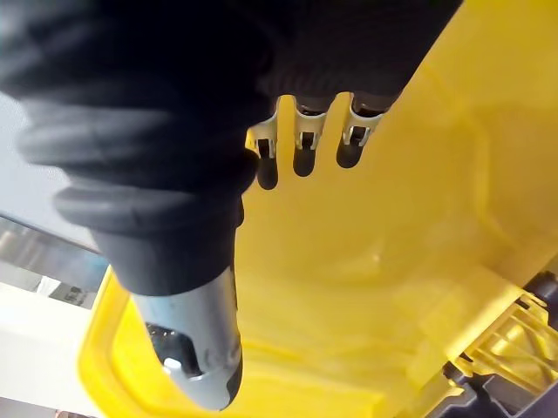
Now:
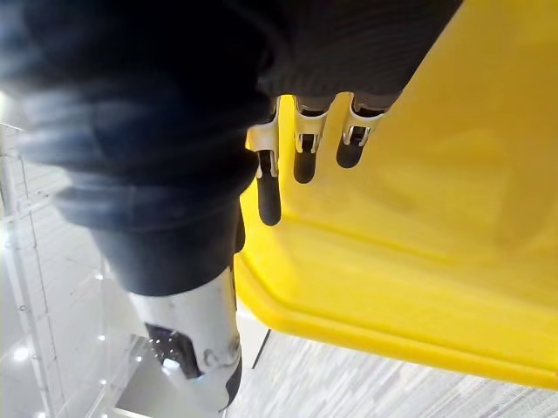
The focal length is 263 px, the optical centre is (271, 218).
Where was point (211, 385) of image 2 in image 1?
on the gripper
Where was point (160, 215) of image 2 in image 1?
on the gripper
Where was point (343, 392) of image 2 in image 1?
out of view
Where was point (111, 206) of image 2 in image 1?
on the gripper
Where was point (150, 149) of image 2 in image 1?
on the gripper
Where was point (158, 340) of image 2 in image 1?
on the gripper
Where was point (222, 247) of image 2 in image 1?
on the gripper
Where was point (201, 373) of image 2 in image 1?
on the gripper
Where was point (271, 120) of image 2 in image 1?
on the gripper
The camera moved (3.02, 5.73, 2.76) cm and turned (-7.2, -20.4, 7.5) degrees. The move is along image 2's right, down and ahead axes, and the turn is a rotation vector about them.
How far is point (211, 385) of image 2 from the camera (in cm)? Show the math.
Same point in image 1: it moves with the camera, so can't triangulate
Depth by eye ≈ 7.0 cm
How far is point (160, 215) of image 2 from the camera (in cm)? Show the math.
Same point in image 1: it moves with the camera, so can't triangulate
Depth by eye ≈ 4.9 cm
